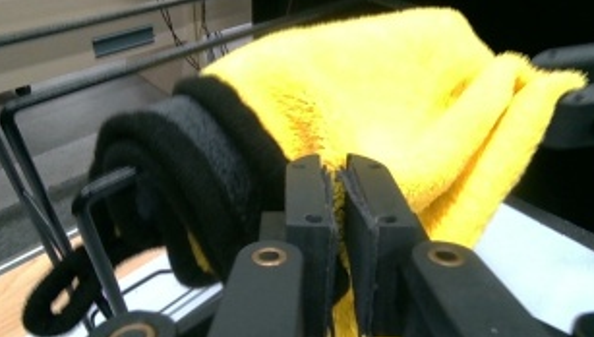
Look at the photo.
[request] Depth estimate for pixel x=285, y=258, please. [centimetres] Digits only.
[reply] 6.7
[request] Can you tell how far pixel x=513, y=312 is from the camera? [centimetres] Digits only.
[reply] 5.8
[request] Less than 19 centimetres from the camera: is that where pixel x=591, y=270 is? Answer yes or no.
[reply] no
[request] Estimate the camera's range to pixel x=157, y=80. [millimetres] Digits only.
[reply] 1858
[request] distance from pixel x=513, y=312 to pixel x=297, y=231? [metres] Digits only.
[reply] 0.036
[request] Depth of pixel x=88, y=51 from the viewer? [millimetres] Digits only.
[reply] 1305
